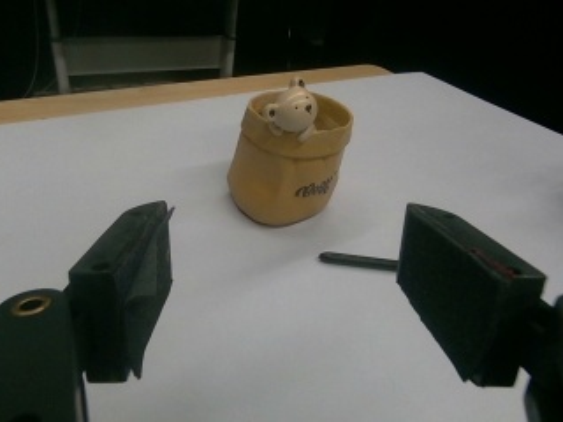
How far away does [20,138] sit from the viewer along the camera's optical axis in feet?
1.041

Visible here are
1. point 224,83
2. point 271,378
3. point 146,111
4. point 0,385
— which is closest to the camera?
point 0,385

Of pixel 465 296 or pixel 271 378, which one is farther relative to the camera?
pixel 271 378

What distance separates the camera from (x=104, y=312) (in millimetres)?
66

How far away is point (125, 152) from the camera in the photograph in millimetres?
328

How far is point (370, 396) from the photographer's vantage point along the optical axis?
196mm

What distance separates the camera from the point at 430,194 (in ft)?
1.196

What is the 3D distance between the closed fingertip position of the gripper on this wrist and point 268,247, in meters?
0.155

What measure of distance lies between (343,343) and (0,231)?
22.2cm

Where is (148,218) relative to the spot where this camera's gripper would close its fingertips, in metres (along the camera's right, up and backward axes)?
(-0.030, 0.006, 0.028)

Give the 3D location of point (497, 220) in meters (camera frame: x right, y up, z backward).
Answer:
(0.188, -0.009, -0.351)

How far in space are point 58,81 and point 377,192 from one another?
4.937 ft

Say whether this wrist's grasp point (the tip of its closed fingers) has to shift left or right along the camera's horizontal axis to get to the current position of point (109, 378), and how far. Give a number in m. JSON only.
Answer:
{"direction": "left", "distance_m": 0.033}

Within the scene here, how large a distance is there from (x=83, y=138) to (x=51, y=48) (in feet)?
4.367

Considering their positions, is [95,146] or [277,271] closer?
[277,271]

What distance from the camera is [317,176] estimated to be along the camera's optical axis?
0.272 metres

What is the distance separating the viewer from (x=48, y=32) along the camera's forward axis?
1351mm

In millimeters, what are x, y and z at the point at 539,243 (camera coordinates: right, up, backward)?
(213, -27, -334)

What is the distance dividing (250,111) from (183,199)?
8.7 cm

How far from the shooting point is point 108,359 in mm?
69

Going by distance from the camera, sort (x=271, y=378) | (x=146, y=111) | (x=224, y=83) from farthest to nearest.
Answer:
(x=224, y=83)
(x=146, y=111)
(x=271, y=378)

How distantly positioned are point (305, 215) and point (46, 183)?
19.7 cm

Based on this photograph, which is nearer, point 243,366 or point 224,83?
point 243,366

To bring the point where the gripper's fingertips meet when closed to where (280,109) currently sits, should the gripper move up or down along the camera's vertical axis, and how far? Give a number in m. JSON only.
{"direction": "up", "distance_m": 0.067}

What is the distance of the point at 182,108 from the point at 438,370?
0.346m

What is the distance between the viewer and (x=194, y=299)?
218 millimetres

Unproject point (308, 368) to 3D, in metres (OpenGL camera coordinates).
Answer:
(0.014, -0.082, -0.201)
